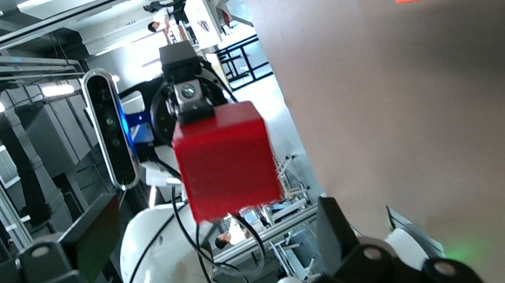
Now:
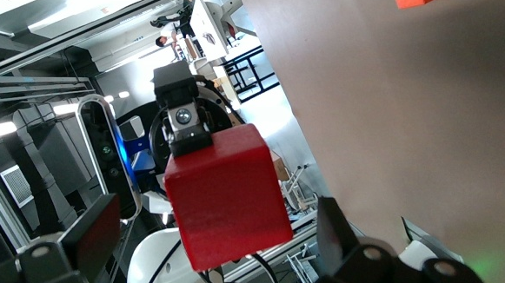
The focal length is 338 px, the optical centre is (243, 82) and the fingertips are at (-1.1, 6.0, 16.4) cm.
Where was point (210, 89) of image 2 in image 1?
[209, 70]
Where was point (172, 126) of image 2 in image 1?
[178, 99]
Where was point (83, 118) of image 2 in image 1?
[88, 90]
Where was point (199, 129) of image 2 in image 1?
[202, 103]
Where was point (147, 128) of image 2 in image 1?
[148, 104]
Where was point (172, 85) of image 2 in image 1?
[178, 63]
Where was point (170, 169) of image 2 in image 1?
[178, 135]
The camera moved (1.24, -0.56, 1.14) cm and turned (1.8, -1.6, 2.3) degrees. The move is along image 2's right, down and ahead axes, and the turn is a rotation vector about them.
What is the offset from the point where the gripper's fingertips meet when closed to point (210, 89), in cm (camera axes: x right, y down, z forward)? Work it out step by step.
Same point in image 1: (209, 70)
Lens distortion: small
With the camera's turn undone = (209, 70) rotated by (-1.8, 1.6, -2.3) degrees = (218, 82)
Shift in x = 218 - 210 = 8 px, too small to triangulate
Depth ~ 35.4 cm
Right of the camera = (x - centre x) * depth / focal length = (210 - 243) * 35.4 / 338 = -3.5 cm
Down from the camera = (y - centre y) * depth / focal length = (89 - 82) * 35.4 / 338 = 0.7 cm
From the fingertips = (right, down, depth) - fingertips = (-3.5, 0.7, 35.4) - (-1.1, 6.0, 16.4) = (-2.4, -5.3, 19.0) cm
Between the fingers? no
